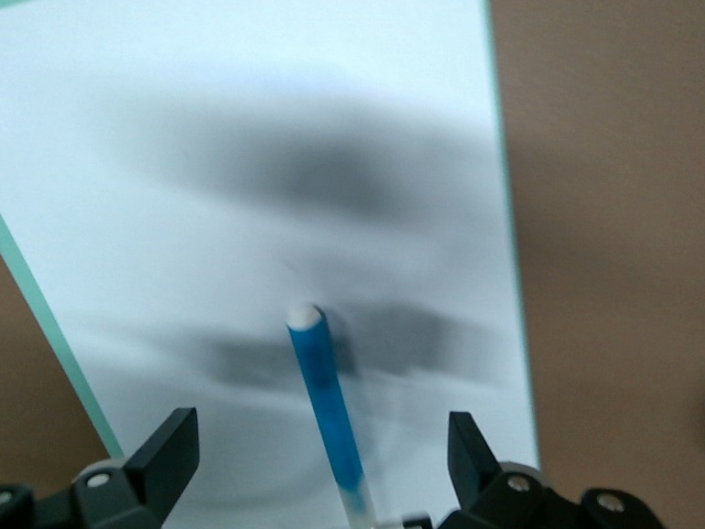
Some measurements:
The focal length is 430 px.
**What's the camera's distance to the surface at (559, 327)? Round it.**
Roughly 20 cm from the viewpoint.

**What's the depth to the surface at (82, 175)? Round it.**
Roughly 18 cm from the viewpoint.

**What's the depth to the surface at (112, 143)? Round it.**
About 17 cm from the camera.

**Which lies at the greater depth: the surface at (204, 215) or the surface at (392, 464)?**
My answer is the surface at (392, 464).

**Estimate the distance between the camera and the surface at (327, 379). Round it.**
20 cm from the camera.

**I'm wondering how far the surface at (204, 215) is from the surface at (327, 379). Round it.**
Straight line: 9 cm.

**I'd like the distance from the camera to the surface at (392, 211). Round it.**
I'd say 18 cm.

